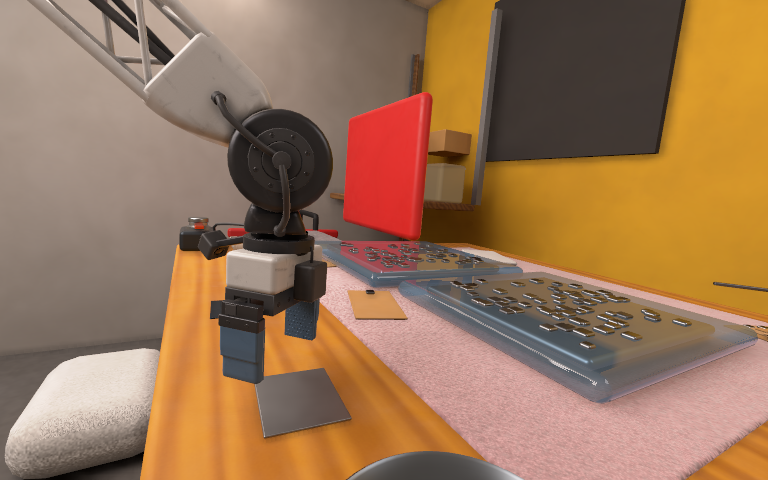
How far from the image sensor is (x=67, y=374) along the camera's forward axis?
1304 millimetres

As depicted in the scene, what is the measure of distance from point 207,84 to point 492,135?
6.524ft

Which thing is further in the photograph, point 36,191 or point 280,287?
point 36,191

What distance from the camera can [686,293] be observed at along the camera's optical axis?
1279mm

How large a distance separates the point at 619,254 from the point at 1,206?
286.0cm

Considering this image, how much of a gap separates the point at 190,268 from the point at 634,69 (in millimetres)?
1728

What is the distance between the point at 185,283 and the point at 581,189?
5.322ft

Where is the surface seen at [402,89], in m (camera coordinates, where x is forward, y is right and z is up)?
(2.649, 0.139, 1.128)

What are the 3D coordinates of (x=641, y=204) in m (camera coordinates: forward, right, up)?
(1.406, 1.025, 0.141)

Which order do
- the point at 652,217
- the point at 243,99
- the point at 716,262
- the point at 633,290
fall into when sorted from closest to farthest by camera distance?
the point at 243,99, the point at 633,290, the point at 716,262, the point at 652,217

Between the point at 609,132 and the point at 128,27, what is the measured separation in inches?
66.25

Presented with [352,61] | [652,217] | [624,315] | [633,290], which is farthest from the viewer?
[352,61]

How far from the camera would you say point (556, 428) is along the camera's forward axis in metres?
0.340

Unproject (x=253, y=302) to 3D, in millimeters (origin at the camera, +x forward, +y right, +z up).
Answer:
(327, -121, -58)

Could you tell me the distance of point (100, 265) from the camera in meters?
1.937

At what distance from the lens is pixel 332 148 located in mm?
2461

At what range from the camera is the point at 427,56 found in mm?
2663

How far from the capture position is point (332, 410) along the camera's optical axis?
0.343 meters

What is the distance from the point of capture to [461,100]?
233.2cm

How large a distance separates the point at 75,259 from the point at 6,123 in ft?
2.311

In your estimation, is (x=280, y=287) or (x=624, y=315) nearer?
(x=280, y=287)

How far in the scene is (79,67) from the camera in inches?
69.74

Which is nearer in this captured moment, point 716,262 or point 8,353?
point 716,262
